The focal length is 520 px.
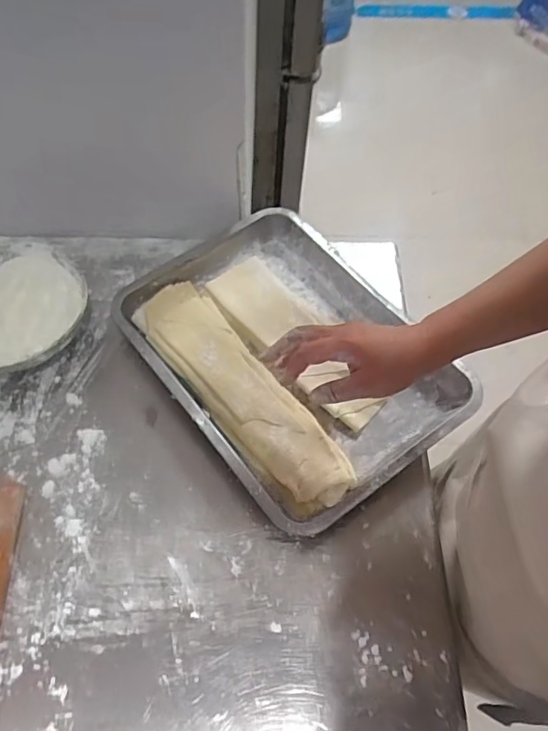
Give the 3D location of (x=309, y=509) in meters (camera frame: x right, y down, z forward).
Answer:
(0.036, 0.154, 0.547)

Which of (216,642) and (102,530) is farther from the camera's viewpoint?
(102,530)

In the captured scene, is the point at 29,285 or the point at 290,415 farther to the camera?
the point at 29,285

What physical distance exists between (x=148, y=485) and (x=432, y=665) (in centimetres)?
33.8

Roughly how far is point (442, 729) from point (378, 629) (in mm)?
95

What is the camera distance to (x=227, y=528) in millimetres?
547

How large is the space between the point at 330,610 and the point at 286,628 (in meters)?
0.047

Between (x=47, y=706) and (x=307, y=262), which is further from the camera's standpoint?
(x=307, y=262)

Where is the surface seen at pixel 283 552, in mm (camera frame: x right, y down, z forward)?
(9, 197, 537)

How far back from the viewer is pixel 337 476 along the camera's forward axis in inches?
22.07

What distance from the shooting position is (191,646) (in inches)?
18.92

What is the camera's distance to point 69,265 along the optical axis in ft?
2.184

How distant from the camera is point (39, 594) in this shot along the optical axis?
50.2cm

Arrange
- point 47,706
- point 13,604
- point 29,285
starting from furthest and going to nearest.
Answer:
point 29,285 > point 13,604 > point 47,706

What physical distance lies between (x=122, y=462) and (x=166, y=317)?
0.606 ft

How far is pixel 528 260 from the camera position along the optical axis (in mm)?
460

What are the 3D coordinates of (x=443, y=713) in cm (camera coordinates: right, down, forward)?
(15.3, 31.8, 46.3)

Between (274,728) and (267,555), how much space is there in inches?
6.00

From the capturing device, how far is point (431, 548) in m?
0.544

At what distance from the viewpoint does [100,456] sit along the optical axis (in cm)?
58.6

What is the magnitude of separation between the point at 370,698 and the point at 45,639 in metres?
0.314

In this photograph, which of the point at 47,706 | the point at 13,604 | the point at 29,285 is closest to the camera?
the point at 47,706

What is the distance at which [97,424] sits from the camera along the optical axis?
60.7 centimetres
